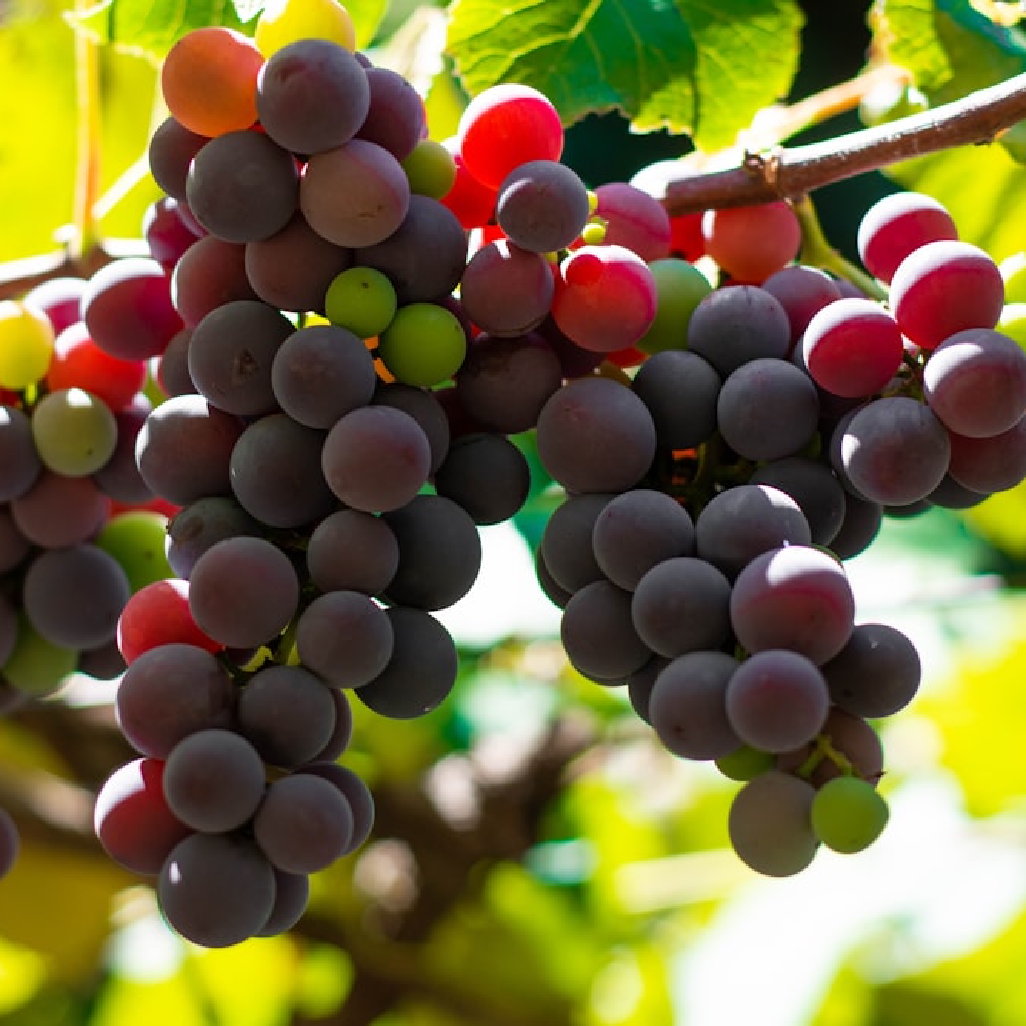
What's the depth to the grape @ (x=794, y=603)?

28cm or so.

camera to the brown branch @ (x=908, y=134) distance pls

Somewhere near 32cm.

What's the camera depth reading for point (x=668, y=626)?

That's 29cm.

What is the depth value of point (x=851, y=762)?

The camera is 29cm from point (x=851, y=762).

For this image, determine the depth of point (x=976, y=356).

Around 29cm.

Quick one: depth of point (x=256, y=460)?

Roughly 30cm from the viewpoint.

